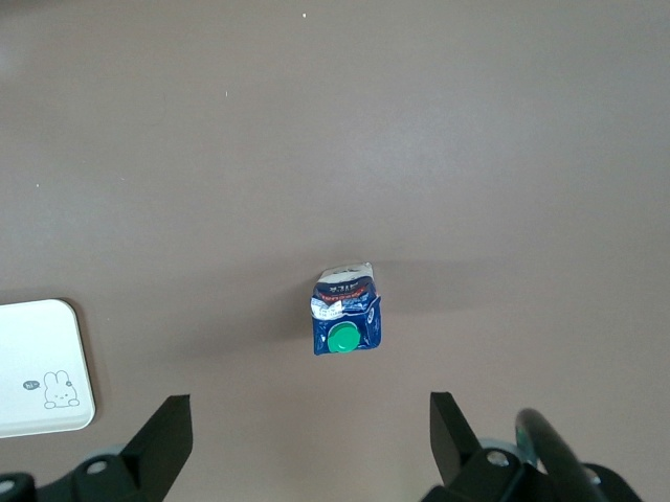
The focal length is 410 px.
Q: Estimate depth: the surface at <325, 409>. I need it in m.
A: Approximately 0.648 m.
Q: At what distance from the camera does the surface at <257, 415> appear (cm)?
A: Approximately 65.4 cm.
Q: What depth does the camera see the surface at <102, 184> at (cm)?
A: Approximately 61.4 cm.
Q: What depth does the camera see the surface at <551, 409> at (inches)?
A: Approximately 24.9 in.
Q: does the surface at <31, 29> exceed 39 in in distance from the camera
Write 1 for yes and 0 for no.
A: 0
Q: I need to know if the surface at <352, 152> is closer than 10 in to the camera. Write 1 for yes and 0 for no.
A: 0
